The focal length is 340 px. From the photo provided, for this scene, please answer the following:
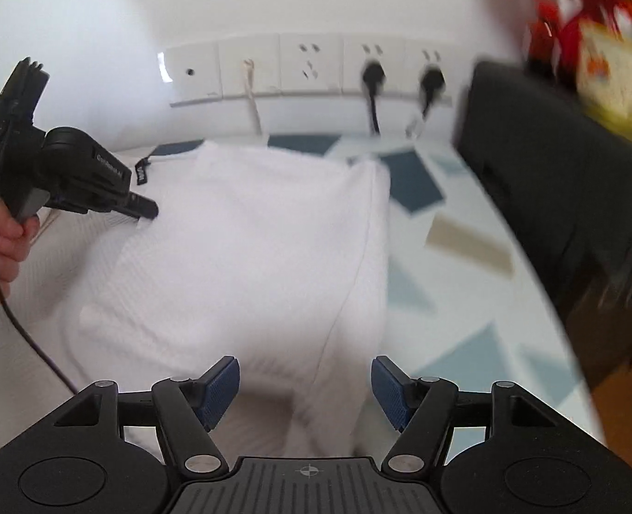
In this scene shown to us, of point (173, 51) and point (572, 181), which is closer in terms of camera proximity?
point (572, 181)

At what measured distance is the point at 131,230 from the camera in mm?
322

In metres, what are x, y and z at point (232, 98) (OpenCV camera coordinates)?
(-0.122, -0.241, 0.478)

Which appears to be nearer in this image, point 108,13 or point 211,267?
point 211,267

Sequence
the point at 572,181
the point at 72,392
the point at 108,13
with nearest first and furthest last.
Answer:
the point at 72,392 → the point at 572,181 → the point at 108,13

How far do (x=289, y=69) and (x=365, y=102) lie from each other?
0.120m

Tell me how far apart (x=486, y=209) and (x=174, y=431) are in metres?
0.377

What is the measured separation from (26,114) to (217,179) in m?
0.221

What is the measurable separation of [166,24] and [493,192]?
0.509 metres

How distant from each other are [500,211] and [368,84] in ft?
0.836

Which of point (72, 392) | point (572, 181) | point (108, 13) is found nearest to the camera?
point (72, 392)

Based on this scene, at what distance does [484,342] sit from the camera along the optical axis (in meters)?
0.228

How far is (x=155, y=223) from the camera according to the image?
319 millimetres

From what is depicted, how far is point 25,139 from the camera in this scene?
6.97 inches

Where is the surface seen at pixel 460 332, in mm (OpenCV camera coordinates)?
(106, 54, 235)

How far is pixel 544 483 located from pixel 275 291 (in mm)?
213

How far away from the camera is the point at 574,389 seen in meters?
0.190

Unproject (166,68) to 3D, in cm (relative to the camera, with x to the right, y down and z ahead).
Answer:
(-22.3, -29.3, 44.2)

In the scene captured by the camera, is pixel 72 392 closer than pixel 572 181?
Yes

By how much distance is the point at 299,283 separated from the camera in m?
0.247

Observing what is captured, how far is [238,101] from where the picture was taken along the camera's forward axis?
0.482 metres

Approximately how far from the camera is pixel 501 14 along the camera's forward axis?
1.210 ft

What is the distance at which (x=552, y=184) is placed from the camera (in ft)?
0.890
